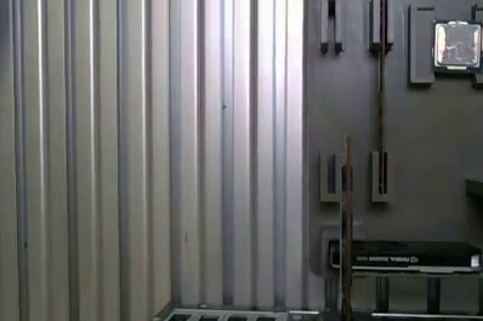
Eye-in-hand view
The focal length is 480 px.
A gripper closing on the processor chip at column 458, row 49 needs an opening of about 0.034 m.
